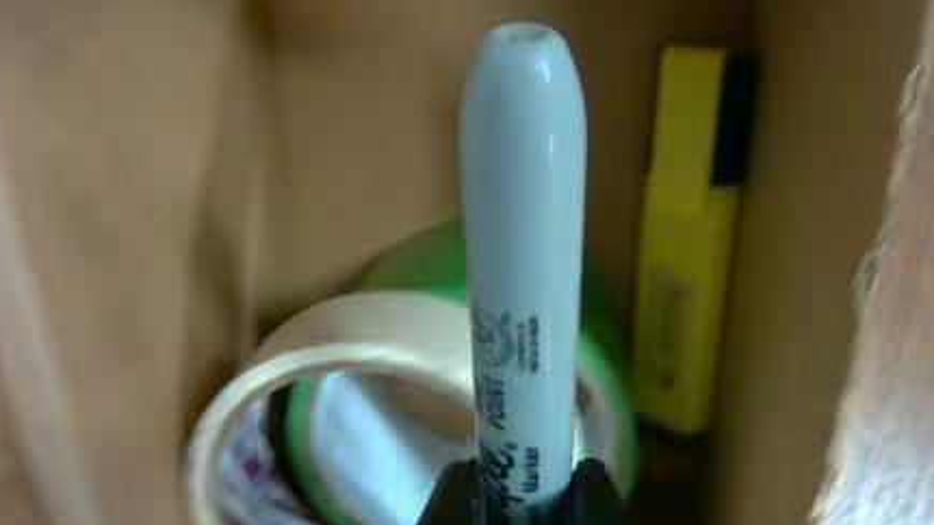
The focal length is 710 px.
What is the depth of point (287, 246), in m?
0.217
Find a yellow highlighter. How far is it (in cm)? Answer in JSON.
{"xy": [705, 92], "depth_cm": 17.2}
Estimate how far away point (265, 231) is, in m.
0.212
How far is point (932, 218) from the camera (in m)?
0.200
